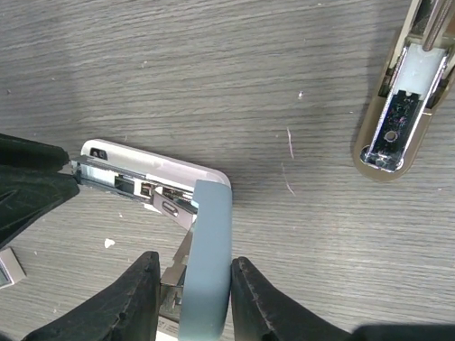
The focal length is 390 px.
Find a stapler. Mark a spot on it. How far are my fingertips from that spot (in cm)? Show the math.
Where the fingertips would meet: pixel (195, 262), depth ~ 14.9 cm
Stapler: pixel (445, 15), depth ~ 12.8 cm
Ahead = object depth - fingertip depth = 12.8 - 14.9 = -2.1 cm
Right of the fingertips ~ 8.3 cm
Down from the fingertips ~ -8.4 cm
Distance = sqrt(ahead**2 + right**2 + down**2) = sqrt((-2.1)**2 + 8.3**2 + (-8.4)**2) = 12.0 cm
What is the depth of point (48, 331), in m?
0.075
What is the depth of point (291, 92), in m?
0.199
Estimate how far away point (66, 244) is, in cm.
31.0
